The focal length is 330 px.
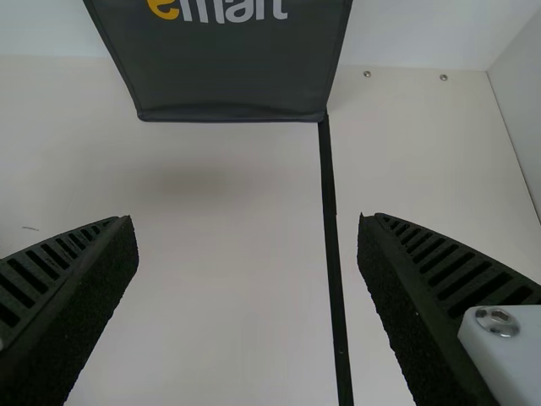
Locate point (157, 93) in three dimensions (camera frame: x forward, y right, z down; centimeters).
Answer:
(47.5, -16.3, -15.7)

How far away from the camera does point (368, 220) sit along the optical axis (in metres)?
0.109

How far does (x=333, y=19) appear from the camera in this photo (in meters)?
0.373

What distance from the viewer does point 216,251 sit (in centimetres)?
44.1

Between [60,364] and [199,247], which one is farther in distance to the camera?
[199,247]

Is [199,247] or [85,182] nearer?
[199,247]

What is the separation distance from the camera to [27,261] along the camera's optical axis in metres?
0.082

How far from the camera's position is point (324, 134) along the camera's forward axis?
529mm

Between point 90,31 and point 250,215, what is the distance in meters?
0.403

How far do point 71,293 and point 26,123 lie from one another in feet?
1.875

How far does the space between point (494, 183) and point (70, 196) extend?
0.629 m

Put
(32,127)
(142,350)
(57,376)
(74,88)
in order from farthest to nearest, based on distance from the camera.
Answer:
(74,88) → (32,127) → (142,350) → (57,376)

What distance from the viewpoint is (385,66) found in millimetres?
599

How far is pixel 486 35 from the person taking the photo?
53.9 cm

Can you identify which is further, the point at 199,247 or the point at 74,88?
the point at 74,88

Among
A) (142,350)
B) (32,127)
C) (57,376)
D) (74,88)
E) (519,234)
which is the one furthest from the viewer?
(74,88)

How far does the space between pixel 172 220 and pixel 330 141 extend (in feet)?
0.878

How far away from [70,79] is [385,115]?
53.2 cm

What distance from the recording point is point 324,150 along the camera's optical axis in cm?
51.6

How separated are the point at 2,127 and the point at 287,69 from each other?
449 mm

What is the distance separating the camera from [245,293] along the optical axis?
0.420 m

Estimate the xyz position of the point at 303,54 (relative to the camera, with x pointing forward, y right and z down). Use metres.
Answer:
(0.415, 0.041, -0.186)

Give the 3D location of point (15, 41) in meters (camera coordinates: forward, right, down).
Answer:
(0.551, -0.428, -0.269)
